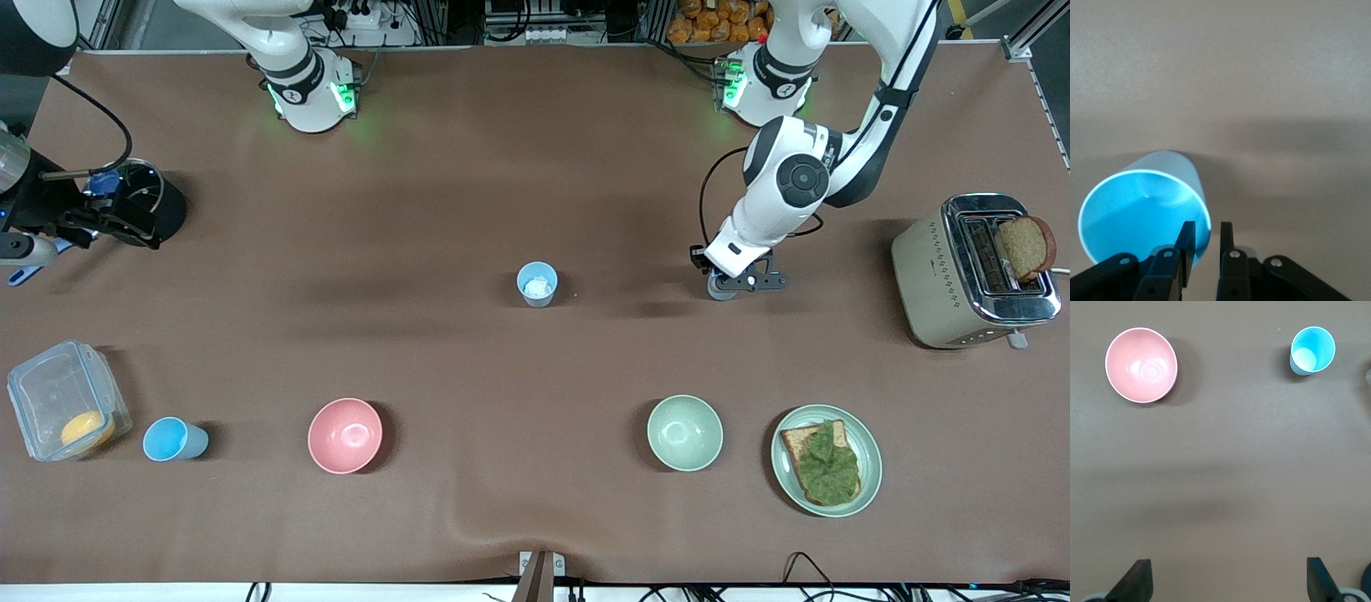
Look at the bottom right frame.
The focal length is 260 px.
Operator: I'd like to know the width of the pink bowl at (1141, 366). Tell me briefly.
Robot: Close to 0.134 m.
